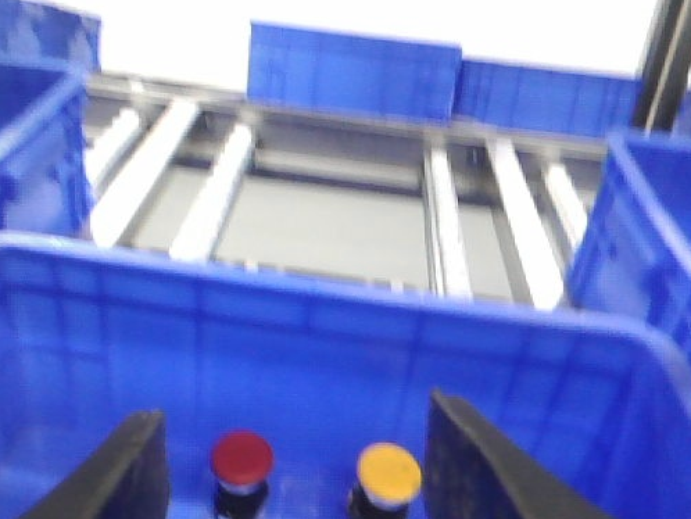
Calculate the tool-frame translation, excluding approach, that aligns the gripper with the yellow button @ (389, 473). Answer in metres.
Move the gripper 0.060 metres to the right and 0.192 metres down.

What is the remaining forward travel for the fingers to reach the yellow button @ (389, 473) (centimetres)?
That'd be 24.8 centimetres.

